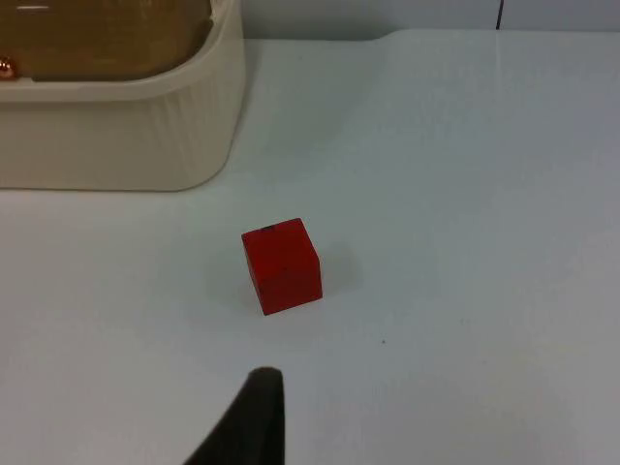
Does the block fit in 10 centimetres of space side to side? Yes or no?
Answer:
yes
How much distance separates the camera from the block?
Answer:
approx. 42 centimetres
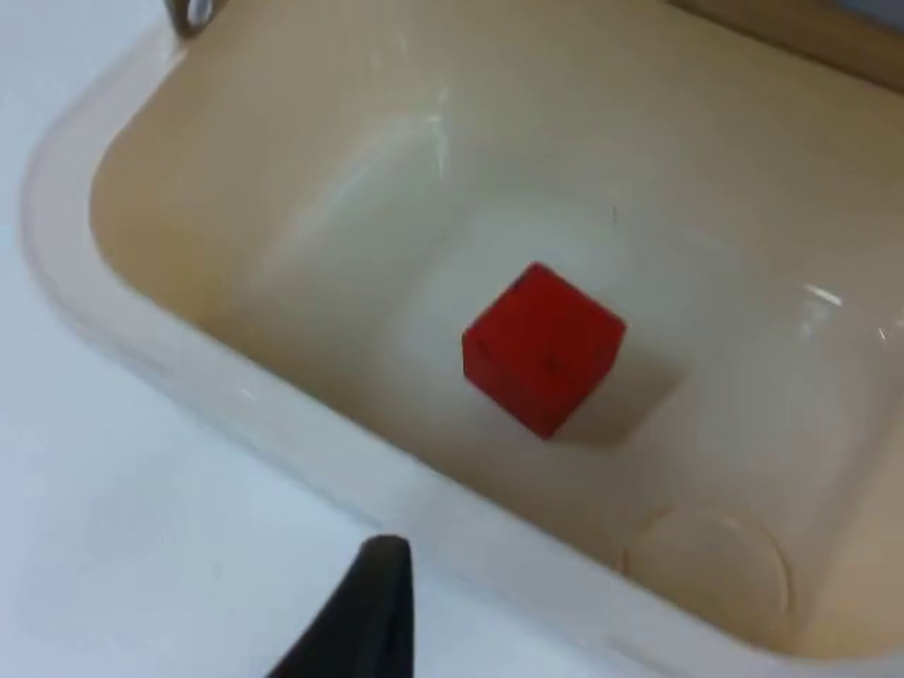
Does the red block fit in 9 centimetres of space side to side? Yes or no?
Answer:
yes
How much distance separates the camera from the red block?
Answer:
approx. 35 centimetres
